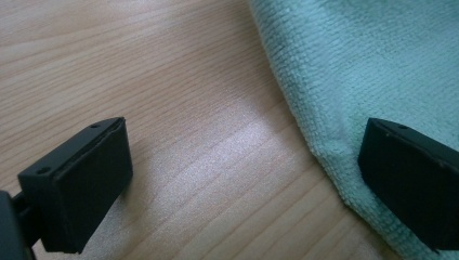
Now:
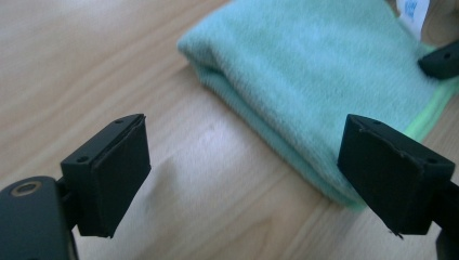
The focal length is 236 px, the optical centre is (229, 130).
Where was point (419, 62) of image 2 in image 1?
moved
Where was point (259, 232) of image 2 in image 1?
out of view
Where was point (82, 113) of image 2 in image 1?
[176, 247]
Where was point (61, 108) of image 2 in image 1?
[145, 235]
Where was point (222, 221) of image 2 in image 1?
out of view
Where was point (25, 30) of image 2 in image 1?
[101, 97]
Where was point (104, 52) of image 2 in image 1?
[204, 142]
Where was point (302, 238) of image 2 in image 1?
out of view
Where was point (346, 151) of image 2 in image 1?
on the gripper
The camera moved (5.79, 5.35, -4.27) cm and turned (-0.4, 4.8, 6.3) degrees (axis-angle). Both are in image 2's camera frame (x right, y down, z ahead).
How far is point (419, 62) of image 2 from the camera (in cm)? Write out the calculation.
Same point in image 1: it moved, so can't triangulate
Estimated depth ≈ 13.6 cm
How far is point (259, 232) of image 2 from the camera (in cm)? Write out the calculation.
Same point in image 1: out of view, so can't triangulate
Estimated depth ≈ 10.8 cm
